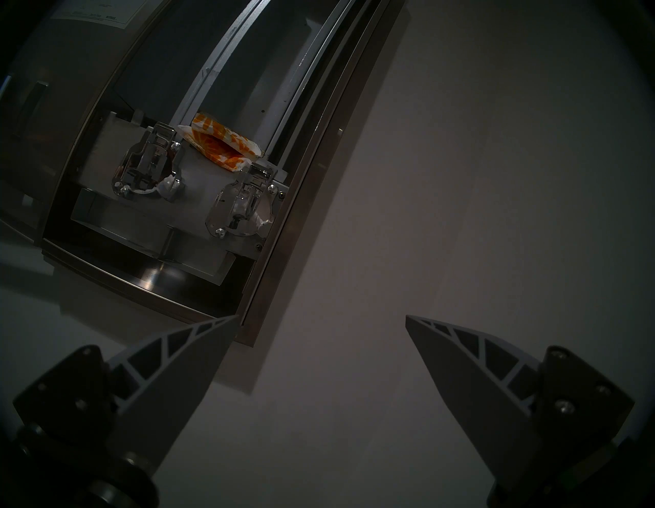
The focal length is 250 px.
- The spot at pixel (275, 378) is how far from the camera?
- ~355 mm
- What is the depth value of the spot at pixel (353, 145)?
- ~368 mm
- Taking 200 mm as the threshold, is the spot at pixel (247, 323) beyond it from the camera?
- yes
